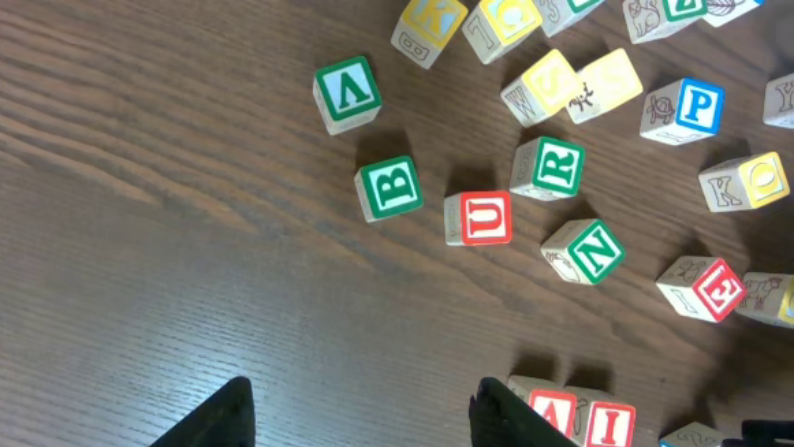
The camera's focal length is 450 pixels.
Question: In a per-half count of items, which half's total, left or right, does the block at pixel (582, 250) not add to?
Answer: left

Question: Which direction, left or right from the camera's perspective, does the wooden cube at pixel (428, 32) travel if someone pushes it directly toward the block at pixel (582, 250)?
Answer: right

